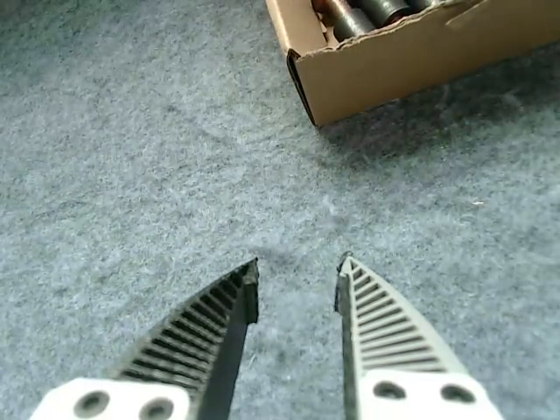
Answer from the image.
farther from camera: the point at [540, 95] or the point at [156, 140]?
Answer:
The point at [156, 140]
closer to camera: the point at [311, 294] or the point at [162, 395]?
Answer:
The point at [162, 395]
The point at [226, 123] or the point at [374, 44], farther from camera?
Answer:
The point at [226, 123]
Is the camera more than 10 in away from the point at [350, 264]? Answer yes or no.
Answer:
No
